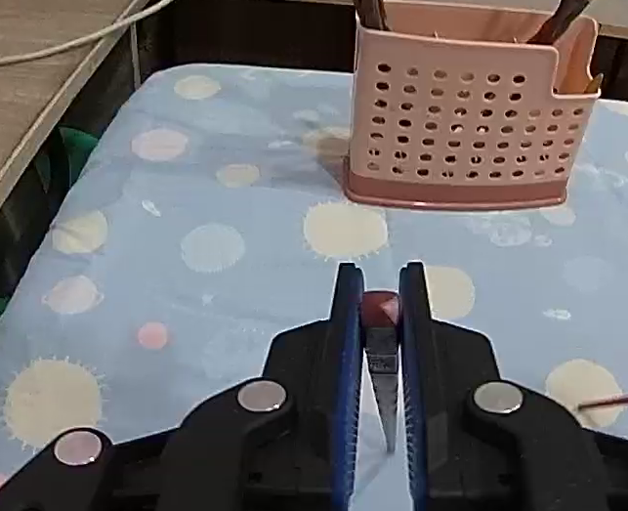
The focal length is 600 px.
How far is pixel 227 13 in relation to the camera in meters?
0.823

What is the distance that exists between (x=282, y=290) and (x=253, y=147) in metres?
0.162

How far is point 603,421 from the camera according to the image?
1.075ft

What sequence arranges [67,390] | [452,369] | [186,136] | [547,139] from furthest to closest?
[186,136] → [547,139] → [67,390] → [452,369]

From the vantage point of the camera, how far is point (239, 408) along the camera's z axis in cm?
8.0

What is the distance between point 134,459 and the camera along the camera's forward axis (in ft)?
0.253

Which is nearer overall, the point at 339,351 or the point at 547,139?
the point at 339,351

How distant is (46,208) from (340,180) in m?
0.393

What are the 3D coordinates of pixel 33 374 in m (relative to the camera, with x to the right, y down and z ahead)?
(-0.172, 0.081, 0.340)

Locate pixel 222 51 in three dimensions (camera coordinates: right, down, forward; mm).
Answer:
(-145, -307, 876)

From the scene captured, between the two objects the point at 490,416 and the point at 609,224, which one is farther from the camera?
the point at 609,224

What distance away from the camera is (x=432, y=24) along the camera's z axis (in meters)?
0.418

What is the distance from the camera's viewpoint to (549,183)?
1.500 feet

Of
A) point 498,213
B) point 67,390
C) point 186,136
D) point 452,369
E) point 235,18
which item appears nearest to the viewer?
point 452,369

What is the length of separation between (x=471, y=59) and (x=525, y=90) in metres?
0.051

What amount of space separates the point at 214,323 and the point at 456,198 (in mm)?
212

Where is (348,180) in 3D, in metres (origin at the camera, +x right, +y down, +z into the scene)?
(0.027, -0.060, 0.474)

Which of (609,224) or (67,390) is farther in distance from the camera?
(609,224)

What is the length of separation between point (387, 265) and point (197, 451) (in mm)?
354

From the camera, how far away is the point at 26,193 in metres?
0.649

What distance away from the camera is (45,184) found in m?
0.696

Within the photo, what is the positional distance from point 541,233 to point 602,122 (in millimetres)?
203

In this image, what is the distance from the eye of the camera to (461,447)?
0.248 ft
